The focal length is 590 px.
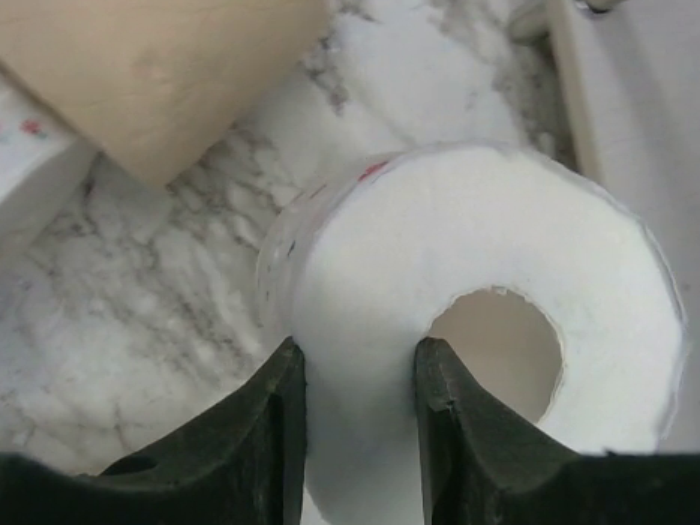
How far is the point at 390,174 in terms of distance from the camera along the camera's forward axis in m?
0.13

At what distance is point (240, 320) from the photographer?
323 millimetres

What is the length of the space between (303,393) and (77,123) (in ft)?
0.47

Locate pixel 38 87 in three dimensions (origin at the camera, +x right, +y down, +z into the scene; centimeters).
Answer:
(-10.0, -5.6, 19.7)

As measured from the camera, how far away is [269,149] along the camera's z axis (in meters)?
0.32

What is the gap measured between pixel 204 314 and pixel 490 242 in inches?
8.57

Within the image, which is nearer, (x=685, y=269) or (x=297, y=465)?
(x=297, y=465)

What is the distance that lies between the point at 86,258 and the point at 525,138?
0.857ft

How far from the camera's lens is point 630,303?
0.462ft

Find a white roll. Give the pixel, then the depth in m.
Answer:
(510, 242), 0.133 m

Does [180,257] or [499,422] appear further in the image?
[180,257]

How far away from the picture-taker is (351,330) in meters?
0.13

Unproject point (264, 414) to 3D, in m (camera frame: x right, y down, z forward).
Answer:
(-0.013, 0.024, 0.095)

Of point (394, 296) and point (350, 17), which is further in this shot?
point (350, 17)

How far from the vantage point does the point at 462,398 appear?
98 mm

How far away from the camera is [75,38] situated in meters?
0.20

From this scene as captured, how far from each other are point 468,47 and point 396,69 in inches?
1.94

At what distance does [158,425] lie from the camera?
0.32 m
